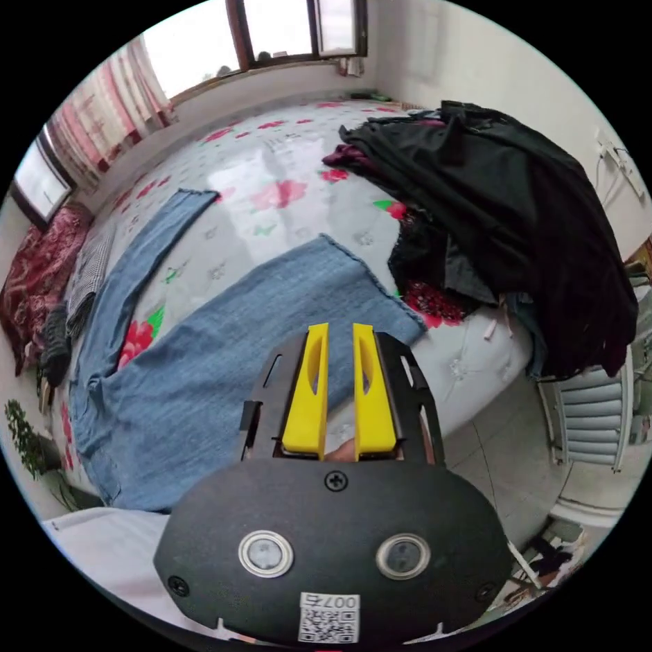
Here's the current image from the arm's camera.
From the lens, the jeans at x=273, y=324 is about 308 millimeters away.
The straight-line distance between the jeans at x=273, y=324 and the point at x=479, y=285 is 371 millimeters.
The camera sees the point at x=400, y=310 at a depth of 302 millimeters.
